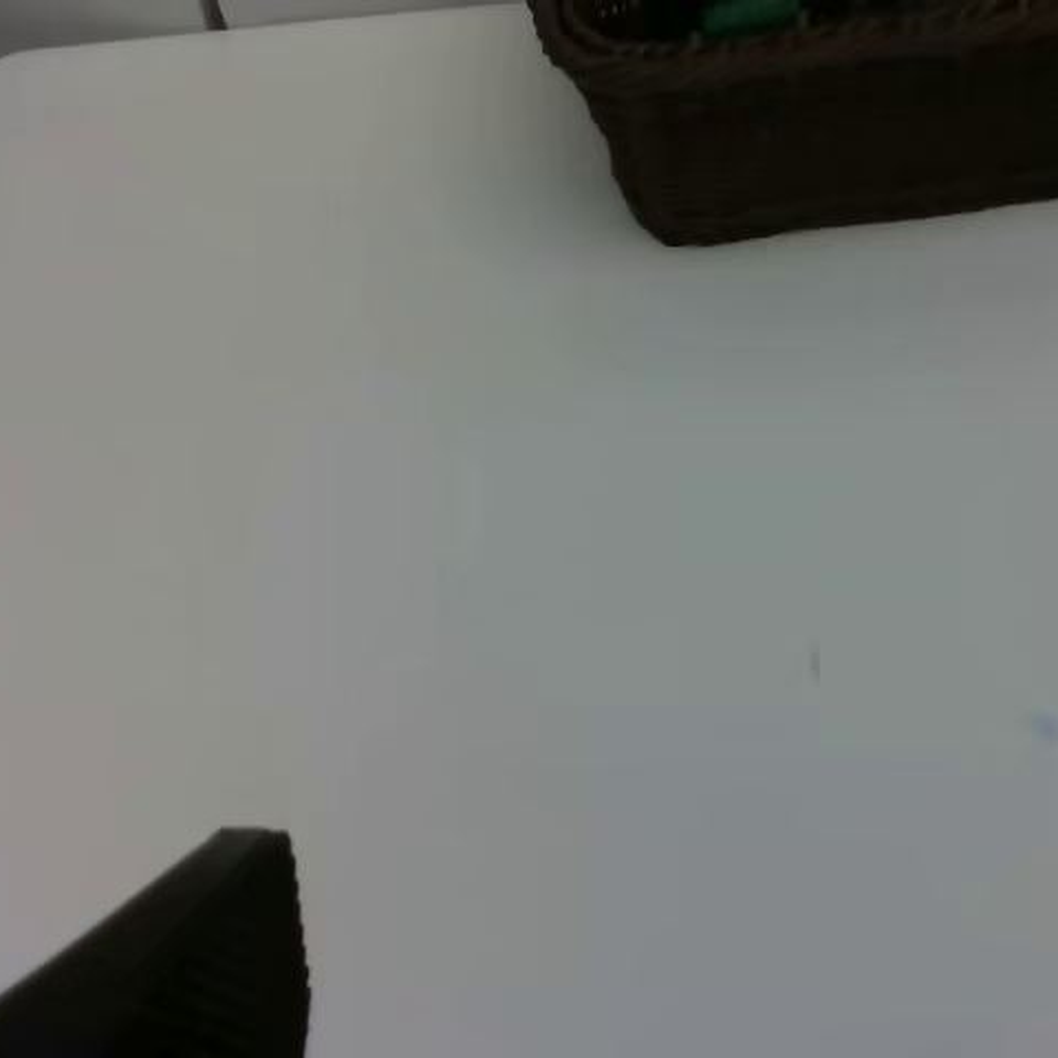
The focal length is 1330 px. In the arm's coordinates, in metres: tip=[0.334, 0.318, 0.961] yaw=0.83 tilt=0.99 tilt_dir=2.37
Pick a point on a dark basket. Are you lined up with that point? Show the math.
Dark basket: pixel (900, 133)
Where the gripper would land if lowered vertically: below the picture
Offset right in the picture ~ 0.084 m
Offset up in the picture ~ 0.354 m
Picture right, in the arm's axes = (cos(yaw), sin(yaw)) = (cos(0.83), sin(0.83)) = (0.675, 0.738)
Picture up, in the arm's axes = (-sin(yaw), cos(yaw)) = (-0.738, 0.675)
Move = offset right * picture right + offset up * picture up = 0.084 * (0.675, 0.738) + 0.354 * (-0.738, 0.675) = (-0.205, 0.301) m
Goal = tip + move = (0.334, 0.318) + (-0.205, 0.301) = (0.129, 0.619) m
Distance to move = sqrt((-0.205)**2 + 0.301**2) = 0.364 m
Lined up (within 0.02 m)? 0.364 >= 0.02, so no
